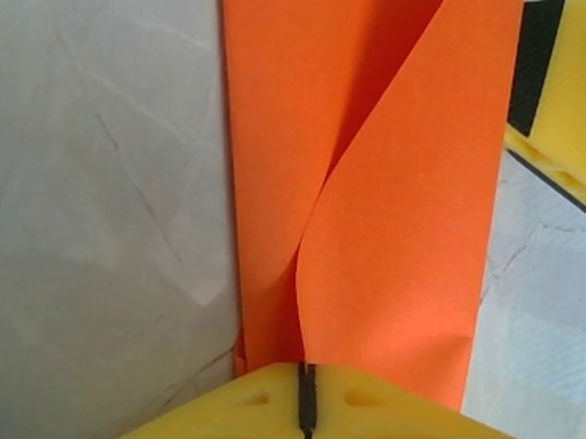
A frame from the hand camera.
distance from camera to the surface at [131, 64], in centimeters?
Roughly 6.6 cm from the viewpoint.

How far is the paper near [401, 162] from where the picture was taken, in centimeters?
9.8 cm.

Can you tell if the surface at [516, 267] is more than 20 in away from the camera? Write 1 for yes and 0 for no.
0

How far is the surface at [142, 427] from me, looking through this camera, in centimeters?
The camera is 7.5 cm from the surface at [142, 427].

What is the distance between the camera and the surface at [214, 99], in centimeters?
The depth is 7.6 cm.

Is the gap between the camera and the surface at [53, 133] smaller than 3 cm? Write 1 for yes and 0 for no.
0

